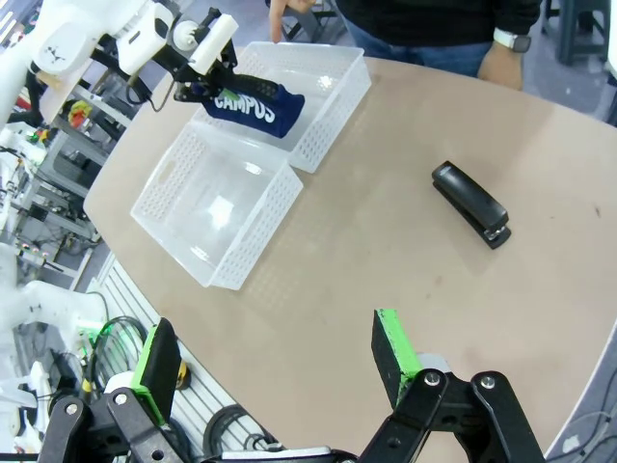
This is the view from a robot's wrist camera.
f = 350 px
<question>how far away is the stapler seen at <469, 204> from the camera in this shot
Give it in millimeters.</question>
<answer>Approx. 357 mm</answer>
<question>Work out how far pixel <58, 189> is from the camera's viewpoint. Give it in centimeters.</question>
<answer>Approx. 215.4 cm</answer>
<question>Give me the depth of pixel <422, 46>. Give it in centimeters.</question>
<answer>Approx. 54.6 cm</answer>
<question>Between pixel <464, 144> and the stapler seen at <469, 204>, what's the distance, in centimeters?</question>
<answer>Approx. 12.8 cm</answer>
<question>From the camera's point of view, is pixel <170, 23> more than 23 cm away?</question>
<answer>Yep</answer>
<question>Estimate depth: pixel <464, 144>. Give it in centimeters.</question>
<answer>Approx. 43.8 cm</answer>
